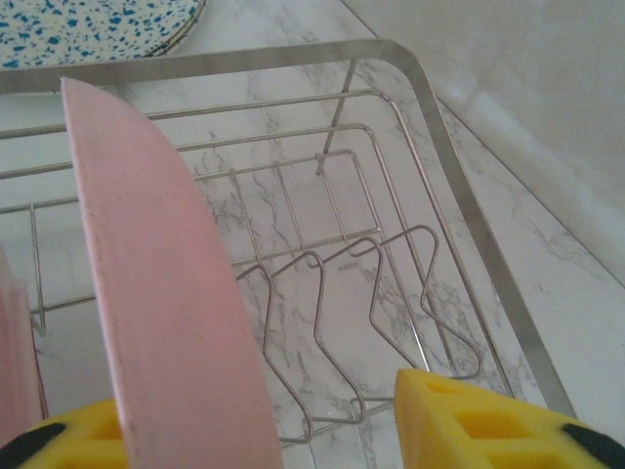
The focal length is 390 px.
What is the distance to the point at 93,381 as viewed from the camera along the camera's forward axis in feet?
0.737

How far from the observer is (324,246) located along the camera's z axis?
11.10 inches

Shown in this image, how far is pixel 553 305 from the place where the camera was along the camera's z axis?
0.310 meters

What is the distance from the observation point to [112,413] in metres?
0.068

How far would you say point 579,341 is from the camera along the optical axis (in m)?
0.305

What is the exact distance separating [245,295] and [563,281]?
0.262m

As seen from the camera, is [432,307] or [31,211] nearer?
[31,211]

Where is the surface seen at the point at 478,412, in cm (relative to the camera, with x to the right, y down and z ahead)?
(3.0, 3.2, 7.0)

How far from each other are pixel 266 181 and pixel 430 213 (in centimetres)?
13.3

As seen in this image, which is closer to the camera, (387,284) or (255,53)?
(255,53)

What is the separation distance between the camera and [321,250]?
0.281 m

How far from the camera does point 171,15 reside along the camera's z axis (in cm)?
28.8

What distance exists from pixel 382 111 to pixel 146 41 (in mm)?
191

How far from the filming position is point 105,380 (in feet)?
0.741

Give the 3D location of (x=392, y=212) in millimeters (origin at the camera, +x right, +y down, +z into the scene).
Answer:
(63, -20, 303)

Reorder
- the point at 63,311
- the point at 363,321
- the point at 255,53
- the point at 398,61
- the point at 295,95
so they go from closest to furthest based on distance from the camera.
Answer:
the point at 255,53 < the point at 398,61 < the point at 63,311 < the point at 363,321 < the point at 295,95

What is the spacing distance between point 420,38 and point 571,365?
0.292 m
